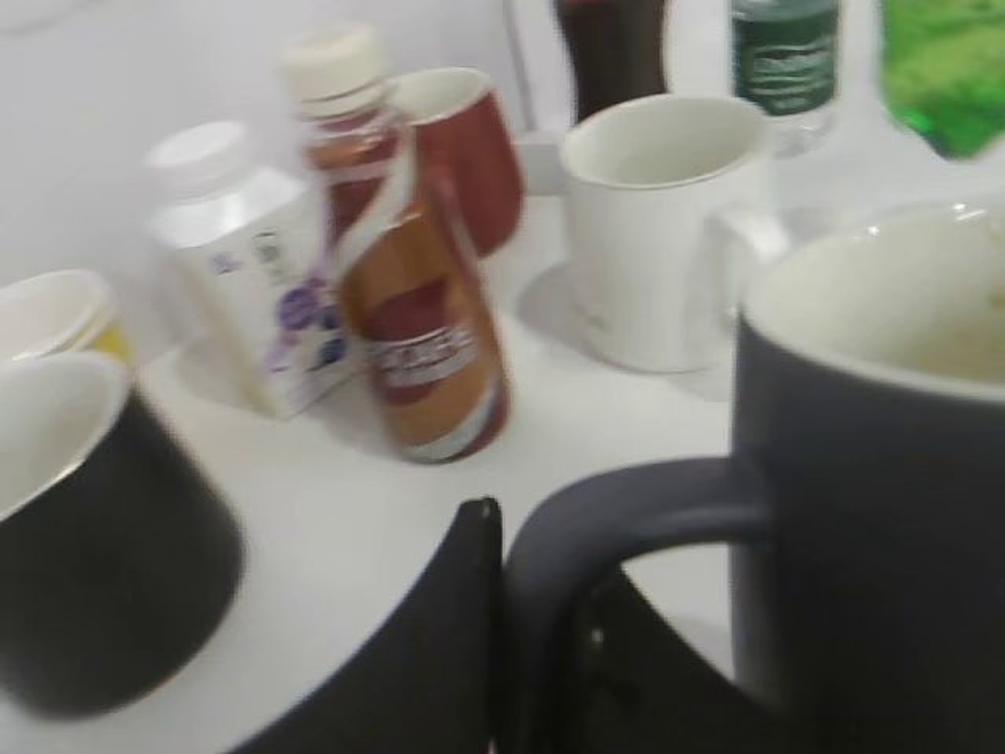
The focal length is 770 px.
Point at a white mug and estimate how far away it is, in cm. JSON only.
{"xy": [671, 220], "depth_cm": 28.3}
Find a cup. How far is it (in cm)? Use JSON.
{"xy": [451, 109], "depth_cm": 39.9}
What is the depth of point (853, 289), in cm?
10.5
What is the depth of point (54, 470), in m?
0.280
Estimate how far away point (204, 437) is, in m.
0.359
